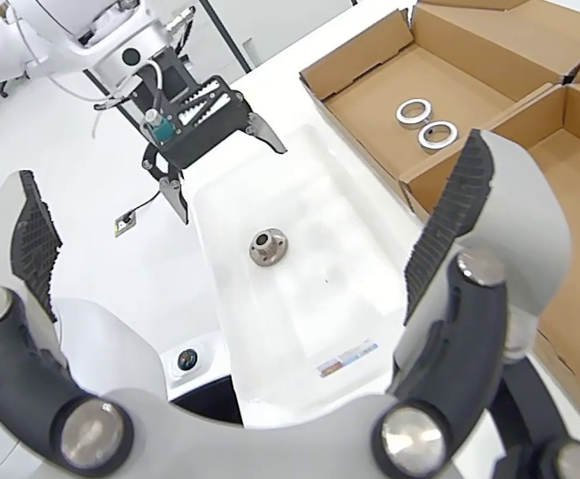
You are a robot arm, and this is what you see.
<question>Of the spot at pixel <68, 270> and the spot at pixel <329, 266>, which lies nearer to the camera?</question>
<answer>The spot at pixel <329, 266></answer>
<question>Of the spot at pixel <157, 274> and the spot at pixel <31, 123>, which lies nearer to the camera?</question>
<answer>The spot at pixel <157, 274></answer>
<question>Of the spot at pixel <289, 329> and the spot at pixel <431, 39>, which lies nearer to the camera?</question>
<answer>The spot at pixel <289, 329></answer>
